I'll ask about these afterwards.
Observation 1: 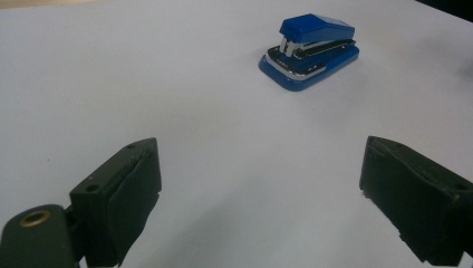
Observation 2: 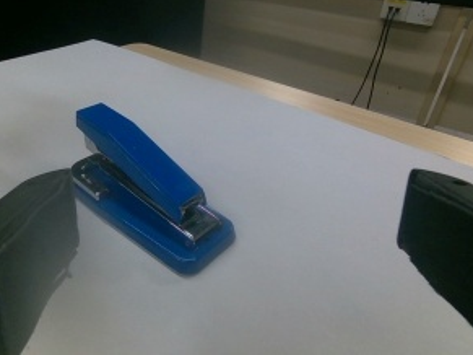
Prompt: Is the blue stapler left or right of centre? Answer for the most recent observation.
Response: left

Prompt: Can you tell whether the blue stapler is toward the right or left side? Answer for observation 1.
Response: right

